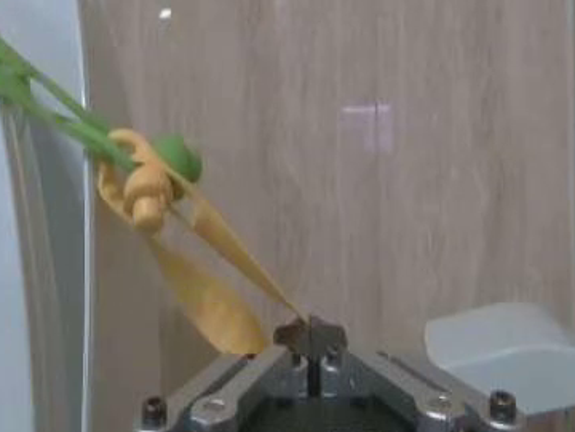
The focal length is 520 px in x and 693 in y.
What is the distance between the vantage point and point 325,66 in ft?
1.767

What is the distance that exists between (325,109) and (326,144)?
28 millimetres

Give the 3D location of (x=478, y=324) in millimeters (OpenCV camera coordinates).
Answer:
(166, 70, 458)

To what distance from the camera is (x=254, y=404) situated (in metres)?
0.148

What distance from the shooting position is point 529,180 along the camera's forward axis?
20.37 inches

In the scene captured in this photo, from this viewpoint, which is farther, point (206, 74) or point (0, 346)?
point (206, 74)

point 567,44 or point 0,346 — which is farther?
point 567,44

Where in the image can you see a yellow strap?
(194, 268)

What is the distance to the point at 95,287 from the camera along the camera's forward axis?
7.53 inches

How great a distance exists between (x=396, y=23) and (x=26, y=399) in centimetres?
45.7

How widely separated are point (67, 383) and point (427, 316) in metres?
0.413

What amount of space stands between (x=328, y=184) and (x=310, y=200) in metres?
0.022

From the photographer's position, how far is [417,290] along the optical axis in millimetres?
532

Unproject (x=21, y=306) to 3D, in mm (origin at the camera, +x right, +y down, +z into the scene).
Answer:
(-85, 21, 166)

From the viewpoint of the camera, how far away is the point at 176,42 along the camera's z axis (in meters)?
0.550

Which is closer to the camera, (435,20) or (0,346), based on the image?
(0,346)

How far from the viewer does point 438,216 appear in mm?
529

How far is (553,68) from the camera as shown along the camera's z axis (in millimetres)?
514
